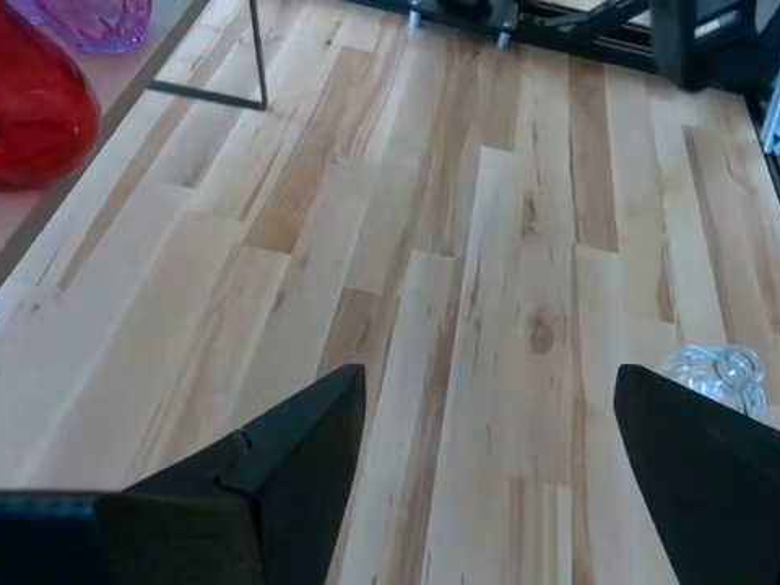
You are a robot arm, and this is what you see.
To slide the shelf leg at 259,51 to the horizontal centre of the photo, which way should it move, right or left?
right
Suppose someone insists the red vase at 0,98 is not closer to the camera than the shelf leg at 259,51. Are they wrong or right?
wrong
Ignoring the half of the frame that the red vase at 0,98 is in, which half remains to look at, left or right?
right
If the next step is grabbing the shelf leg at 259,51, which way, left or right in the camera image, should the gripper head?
left
